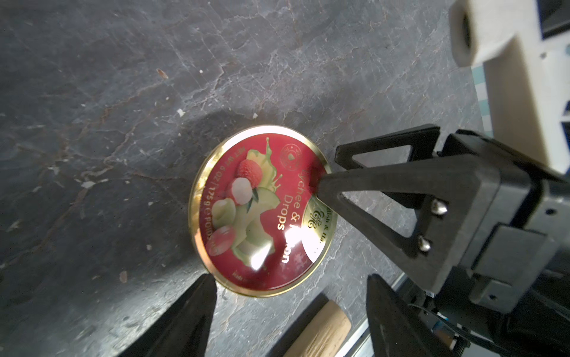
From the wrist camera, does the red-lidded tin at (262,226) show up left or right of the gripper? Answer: left
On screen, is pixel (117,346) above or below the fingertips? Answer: below
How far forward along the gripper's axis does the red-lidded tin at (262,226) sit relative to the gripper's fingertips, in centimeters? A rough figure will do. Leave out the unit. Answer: 3
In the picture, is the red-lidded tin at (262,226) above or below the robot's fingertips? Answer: above
